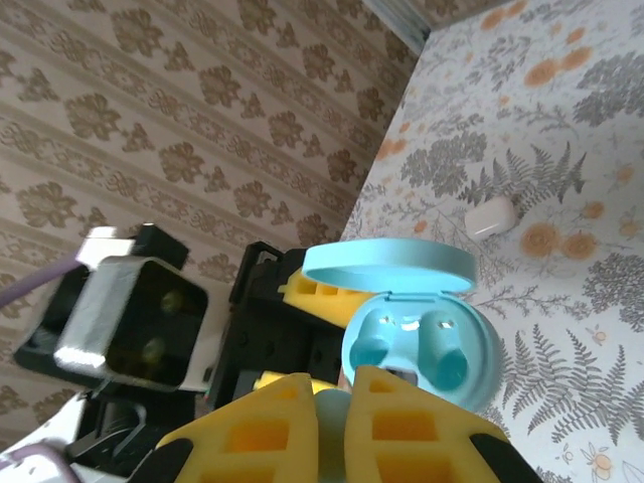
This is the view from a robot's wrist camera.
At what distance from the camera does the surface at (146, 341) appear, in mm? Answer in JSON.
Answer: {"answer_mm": 136}
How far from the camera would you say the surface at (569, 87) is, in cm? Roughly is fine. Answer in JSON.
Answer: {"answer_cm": 47}
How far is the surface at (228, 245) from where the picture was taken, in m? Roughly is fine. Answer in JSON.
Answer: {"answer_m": 0.69}
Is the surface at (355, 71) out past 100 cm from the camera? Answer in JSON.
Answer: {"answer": false}
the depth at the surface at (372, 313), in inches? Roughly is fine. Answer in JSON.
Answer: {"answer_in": 6}
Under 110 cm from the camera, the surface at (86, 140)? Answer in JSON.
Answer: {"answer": true}
